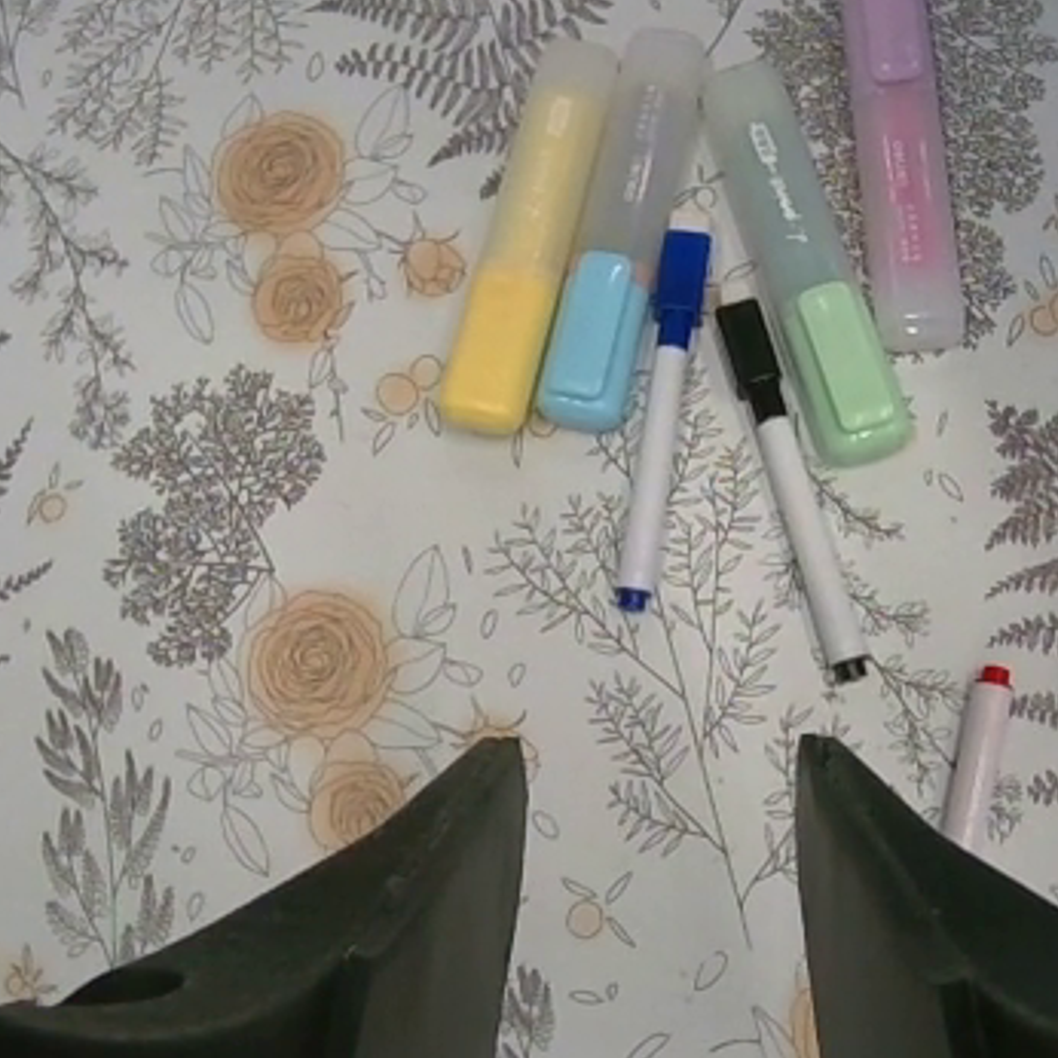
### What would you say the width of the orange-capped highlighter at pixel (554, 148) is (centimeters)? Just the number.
2.2

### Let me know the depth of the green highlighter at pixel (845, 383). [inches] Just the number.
12.1

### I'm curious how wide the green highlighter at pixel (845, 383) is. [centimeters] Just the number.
2.3

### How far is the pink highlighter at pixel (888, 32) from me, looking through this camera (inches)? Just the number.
12.9

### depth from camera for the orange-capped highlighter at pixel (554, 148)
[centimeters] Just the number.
32.8

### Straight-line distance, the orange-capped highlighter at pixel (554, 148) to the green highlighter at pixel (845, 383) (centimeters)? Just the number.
10.5

